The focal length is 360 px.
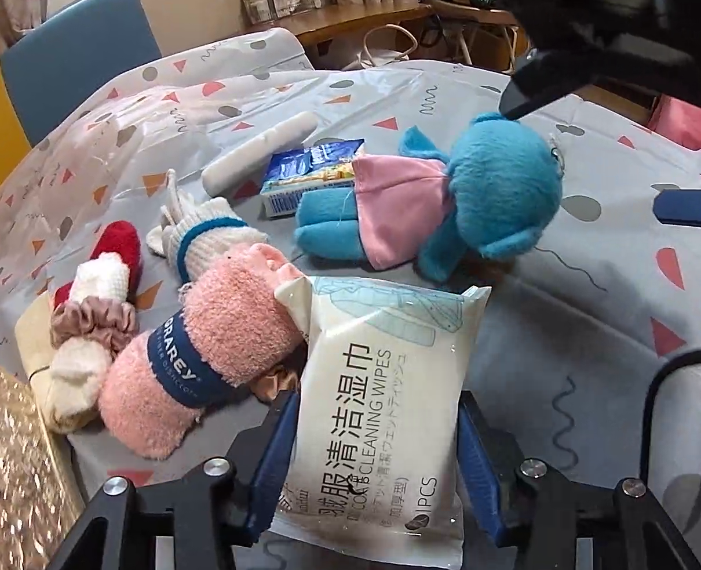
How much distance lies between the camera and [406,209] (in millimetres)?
184

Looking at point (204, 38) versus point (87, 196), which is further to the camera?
point (204, 38)

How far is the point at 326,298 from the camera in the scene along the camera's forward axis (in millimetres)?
116

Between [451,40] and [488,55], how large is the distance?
13.14 inches

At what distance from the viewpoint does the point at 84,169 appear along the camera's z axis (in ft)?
1.112

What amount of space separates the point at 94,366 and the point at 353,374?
5.45 inches

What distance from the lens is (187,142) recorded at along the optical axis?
1.061ft

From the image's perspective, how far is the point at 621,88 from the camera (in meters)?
1.475

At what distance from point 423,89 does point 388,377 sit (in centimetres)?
36.5

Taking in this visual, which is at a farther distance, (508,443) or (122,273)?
(122,273)

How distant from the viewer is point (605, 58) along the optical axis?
0.061 m

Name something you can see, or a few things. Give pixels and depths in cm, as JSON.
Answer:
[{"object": "blue plush toy", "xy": [457, 200], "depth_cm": 16.1}, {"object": "scrunchie", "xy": [92, 305], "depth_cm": 15.1}, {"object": "white roll", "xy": [260, 154], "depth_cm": 24.8}, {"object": "blue tissue packet", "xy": [307, 171], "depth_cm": 23.3}, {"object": "rolled pink towel", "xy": [203, 357], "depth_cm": 13.9}, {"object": "white glove", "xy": [197, 229], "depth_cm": 19.1}]

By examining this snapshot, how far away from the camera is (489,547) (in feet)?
0.335

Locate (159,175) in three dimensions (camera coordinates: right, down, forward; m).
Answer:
(-0.187, -0.107, 0.299)

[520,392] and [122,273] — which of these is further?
[122,273]

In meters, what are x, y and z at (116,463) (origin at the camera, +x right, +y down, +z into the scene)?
(-0.127, 0.091, 0.142)

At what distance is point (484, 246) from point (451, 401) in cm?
8.2

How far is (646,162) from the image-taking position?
235 mm
